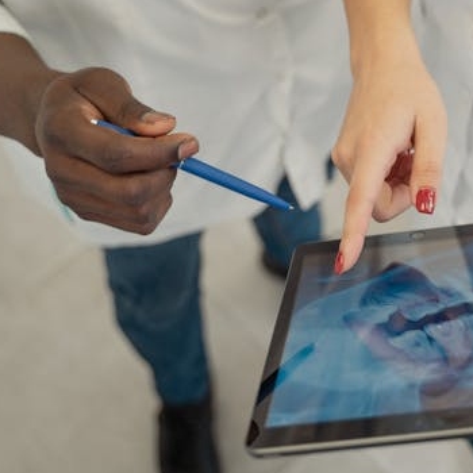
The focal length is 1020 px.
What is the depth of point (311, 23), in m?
0.730
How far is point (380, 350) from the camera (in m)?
0.585
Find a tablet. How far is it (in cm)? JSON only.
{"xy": [419, 342], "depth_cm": 58.4}
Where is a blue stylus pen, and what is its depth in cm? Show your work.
Position in the image: (215, 175)
Edge pixels: (91, 120), (291, 207)
Apparent size = sqrt((291 - 91)**2 + (207 - 120)**2) = 218 px
Physical size ~ 12.7 cm
Distance from the camera = focal length * physical size / apparent size = 1020 * 12.7 / 218 = 59.4 cm
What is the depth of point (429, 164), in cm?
57.5
